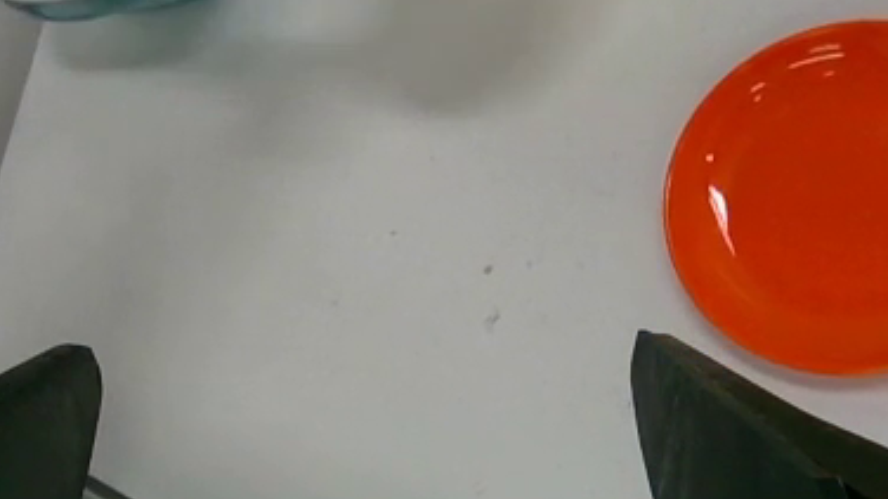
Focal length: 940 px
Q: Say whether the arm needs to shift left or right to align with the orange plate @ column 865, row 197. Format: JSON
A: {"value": "right"}
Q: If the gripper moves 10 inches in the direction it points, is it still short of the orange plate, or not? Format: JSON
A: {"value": false}
